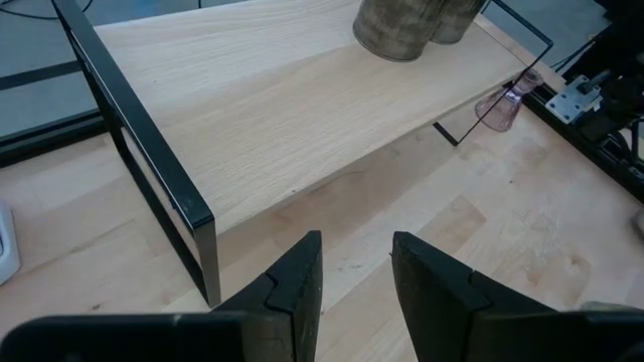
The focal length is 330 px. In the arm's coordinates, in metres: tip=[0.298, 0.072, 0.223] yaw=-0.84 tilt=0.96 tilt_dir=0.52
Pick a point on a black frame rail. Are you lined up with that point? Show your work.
Black frame rail: pixel (124, 112)
Going straight down, the gripper lands at: (261, 340)
Offset right in the image ≈ -0.107 m
Offset up in the image ≈ 0.083 m
Image right, in the arm's axes = (cos(yaw), sin(yaw)) = (cos(-0.84), sin(-0.84)) = (0.667, -0.745)
Image up, in the arm's axes = (-sin(yaw), cos(yaw)) = (0.745, 0.667)
Move = offset right · image right + offset up · image up = -0.107 · (0.667, -0.745) + 0.083 · (0.745, 0.667) = (-0.010, 0.135) m
Goal = tip + move = (0.298, 0.072) + (-0.010, 0.135) = (0.288, 0.207) m
Length of the move = √((-0.010)² + 0.135²) = 0.135 m
Lined up (within 0.02 m)? 0.135 ≥ 0.02, so no
